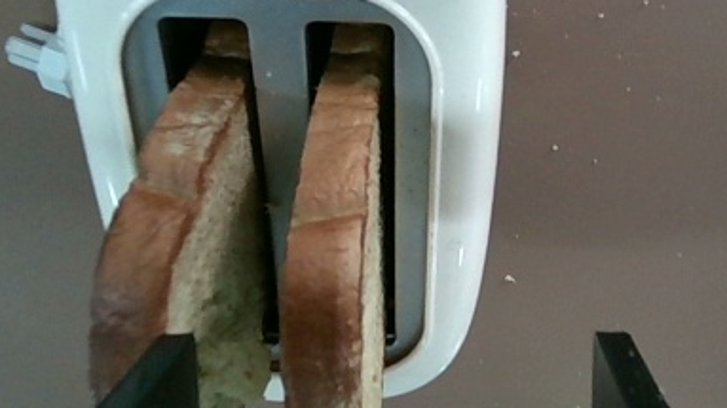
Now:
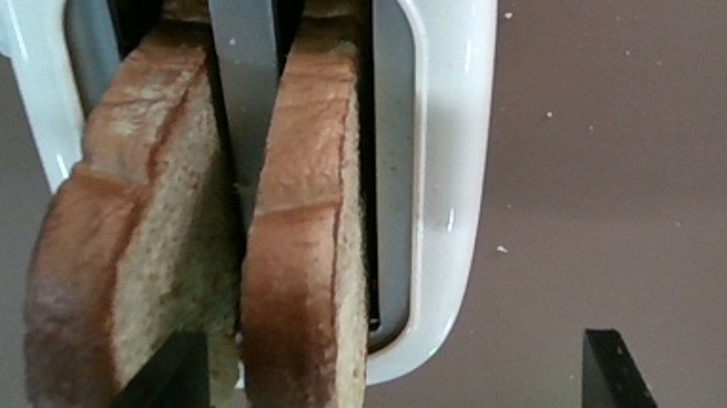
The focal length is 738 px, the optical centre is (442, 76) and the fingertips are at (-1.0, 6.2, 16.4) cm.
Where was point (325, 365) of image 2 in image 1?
[352, 358]
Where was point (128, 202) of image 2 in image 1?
[180, 213]
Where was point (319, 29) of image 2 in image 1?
[346, 64]
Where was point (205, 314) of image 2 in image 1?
[238, 323]
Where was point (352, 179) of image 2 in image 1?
[374, 198]
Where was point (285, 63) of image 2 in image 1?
[316, 94]
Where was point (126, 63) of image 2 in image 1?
[175, 93]
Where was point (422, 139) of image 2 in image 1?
[437, 164]
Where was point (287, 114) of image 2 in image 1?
[319, 138]
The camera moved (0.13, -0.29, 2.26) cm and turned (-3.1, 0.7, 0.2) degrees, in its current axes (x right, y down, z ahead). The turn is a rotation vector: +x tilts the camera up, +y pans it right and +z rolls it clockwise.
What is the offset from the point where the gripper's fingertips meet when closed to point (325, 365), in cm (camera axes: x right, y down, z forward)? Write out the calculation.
Match in image 1: (352, 358)
Lens distortion: small
Without the rotation = (352, 358) rotated by (3.1, -0.7, -0.2) degrees = (346, 314)
Shift in y = 314 - 365 = -51 px
Pixels from centre = 314 - 76 = 238 px
Depth = (focal length · move down - pixels from centre · move ahead) / shift = (738 · (-0.29) - 238 · 2.26) / (-51) = (-214.02 - 537.88) / (-51) = -751.9 / (-51) = 14.7 cm
Right of the camera = (x - centre x) · depth / focal length = (325 - 442) · 14.7 / 738 = -2.3 cm
Down from the camera = (y - centre y) · depth / focal length = (365 - 76) · 14.7 / 738 = 5.8 cm
From the fingertips = (right, down, depth) - fingertips = (-2.3, 5.8, 14.7) - (-1.0, 6.2, 16.4) = (-1.3, -0.4, -1.7) cm
Between the fingers? yes
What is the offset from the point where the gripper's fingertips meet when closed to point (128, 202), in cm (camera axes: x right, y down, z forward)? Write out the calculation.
Match in image 1: (180, 213)
Lens distortion: small
Without the rotation = (180, 213) rotated by (3.1, -0.7, -0.2) degrees = (173, 173)
Shift in x = 173 - 128 = 45 px
Pixels from centre = 173 - 442 = -269 px
Depth = (focal length · move right - pixels from centre · move ahead) / shift = (738 · 0.13 - (-269) · 2.26) / 45 = (95.94 - (-607.94)) / 45 = 703.88 / 45 = 15.6 cm
Right of the camera = (x - centre x) · depth / focal length = (128 - 442) · 15.6 / 738 = -6.6 cm
Down from the camera = (y - centre y) · depth / focal length = (202 - 76) · 15.6 / 738 = 2.7 cm
From the fingertips = (right, down, depth) - fingertips = (-6.6, 2.7, 15.6) - (-1.0, 6.2, 16.4) = (-5.6, -3.5, -0.8) cm
Between the fingers? no
